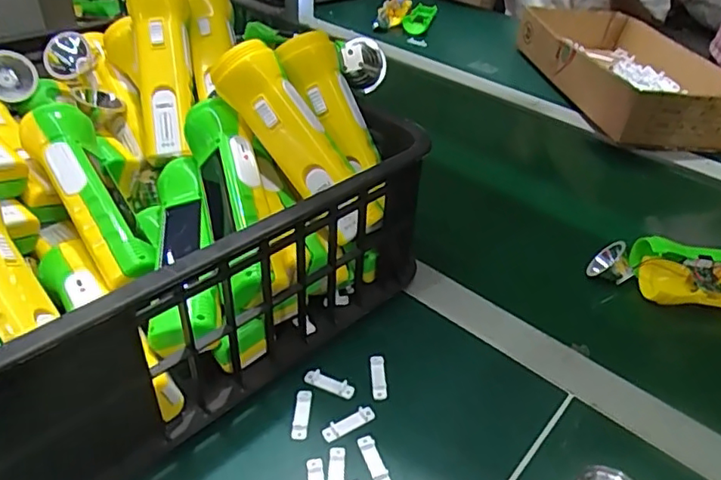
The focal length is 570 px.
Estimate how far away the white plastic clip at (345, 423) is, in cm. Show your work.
Edge pixels: (322, 437), (372, 410)
Actual span ≈ 3.8 cm
Span in pixels = √((372 − 322)² + (437 − 410)²) = 57 px
Distance from the camera = focal length × actual span ÷ span in pixels = 570 × 3.8 ÷ 57 = 38.0 cm
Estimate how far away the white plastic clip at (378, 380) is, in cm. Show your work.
Edge pixels: (376, 355), (380, 401)
Actual span ≈ 3.3 cm
Span in pixels = √((380 − 376)² + (401 − 355)²) = 46 px
Distance from the camera = focal length × actual span ÷ span in pixels = 570 × 3.3 ÷ 46 = 40.9 cm
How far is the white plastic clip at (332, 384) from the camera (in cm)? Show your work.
Edge pixels: (305, 374), (354, 393)
Actual span ≈ 3.7 cm
Span in pixels = √((354 − 305)² + (393 − 374)²) = 53 px
Distance from the camera = focal length × actual span ÷ span in pixels = 570 × 3.7 ÷ 53 = 39.8 cm
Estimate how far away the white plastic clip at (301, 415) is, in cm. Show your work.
Edge pixels: (304, 390), (298, 440)
Actual span ≈ 3.5 cm
Span in pixels = √((304 − 298)² + (440 − 390)²) = 50 px
Distance from the camera = focal length × actual span ÷ span in pixels = 570 × 3.5 ÷ 50 = 39.9 cm
